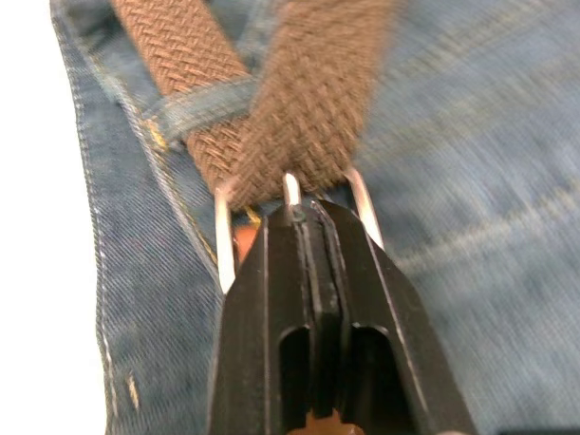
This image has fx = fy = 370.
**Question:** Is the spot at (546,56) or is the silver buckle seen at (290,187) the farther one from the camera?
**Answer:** the spot at (546,56)

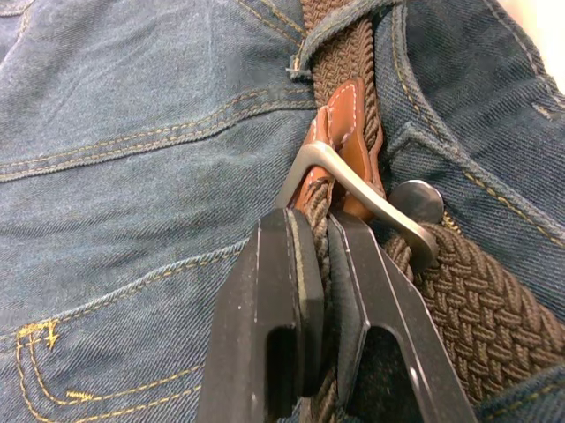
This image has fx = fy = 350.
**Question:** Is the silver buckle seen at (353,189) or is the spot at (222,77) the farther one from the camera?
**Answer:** the spot at (222,77)

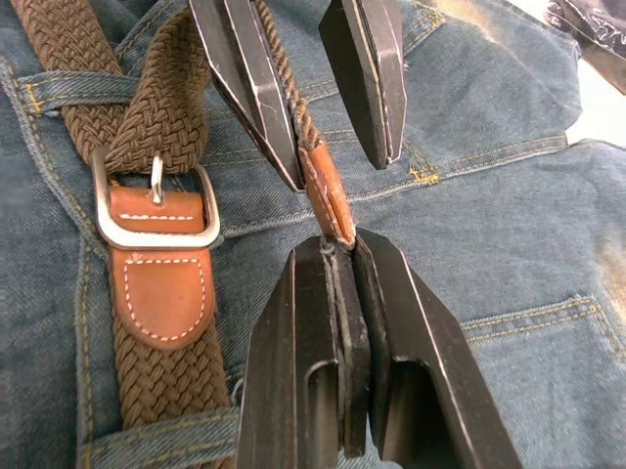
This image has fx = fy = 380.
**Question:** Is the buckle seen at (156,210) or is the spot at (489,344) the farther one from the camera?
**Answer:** the spot at (489,344)

